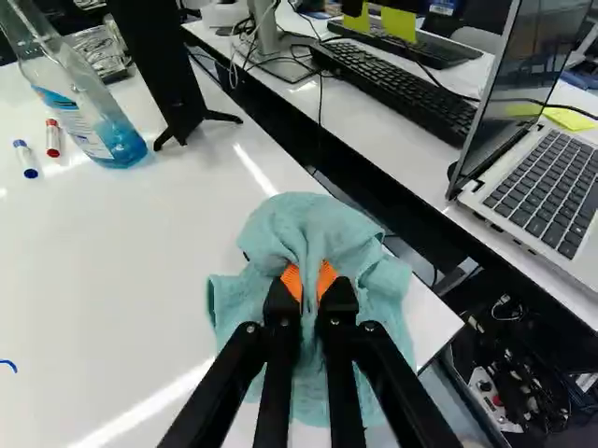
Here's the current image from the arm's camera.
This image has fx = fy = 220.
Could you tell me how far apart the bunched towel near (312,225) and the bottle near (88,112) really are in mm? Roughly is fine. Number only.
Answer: 320
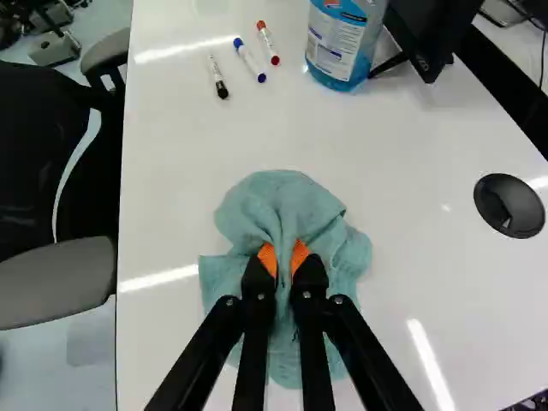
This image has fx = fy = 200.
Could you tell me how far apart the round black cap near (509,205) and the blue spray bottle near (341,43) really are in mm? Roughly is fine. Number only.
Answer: 305
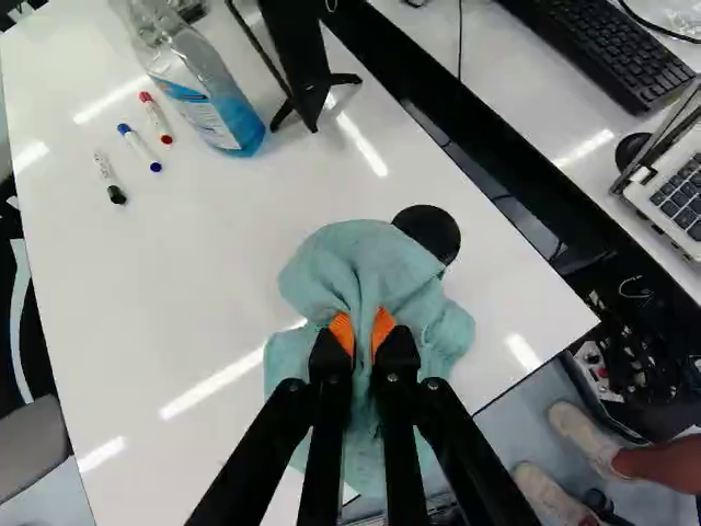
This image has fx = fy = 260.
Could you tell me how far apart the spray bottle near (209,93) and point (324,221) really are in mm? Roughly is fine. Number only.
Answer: 187
